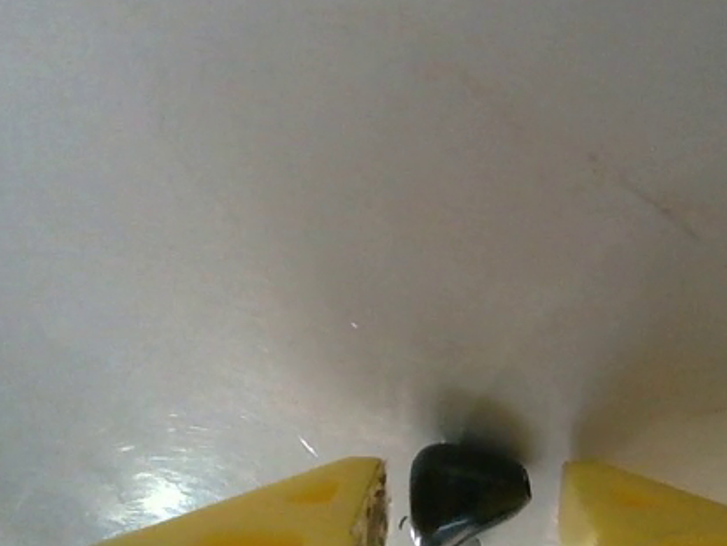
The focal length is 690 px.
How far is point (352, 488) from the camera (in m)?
0.080
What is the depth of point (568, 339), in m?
0.079
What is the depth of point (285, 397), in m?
0.104
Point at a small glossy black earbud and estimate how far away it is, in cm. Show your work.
Pixel: (467, 495)
Edge pixels: (413, 465), (490, 528)
Apparent size = √((490 − 413)² + (528 − 465)²) = 99 px
Real size ≈ 1.3 cm
Distance = focal length × real size ÷ apparent size = 690 × 1.3 ÷ 99 = 9.1 cm
